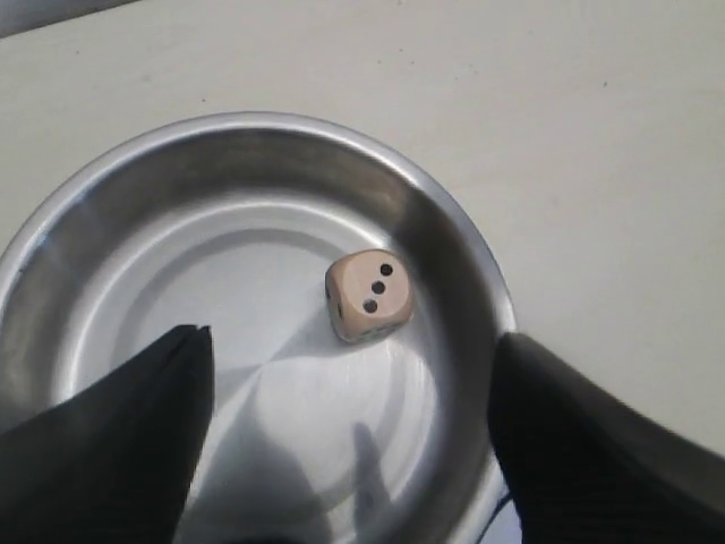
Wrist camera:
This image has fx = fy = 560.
(1) Which one is deeper in the image, pixel column 272, row 324 or pixel column 697, row 83?
Solution: pixel column 697, row 83
(2) pixel column 374, row 387 or pixel column 684, row 145 nearer to camera
Solution: pixel column 374, row 387
(3) Between pixel column 606, row 358 and pixel column 209, row 496, what's closest to the camera?
Solution: pixel column 209, row 496
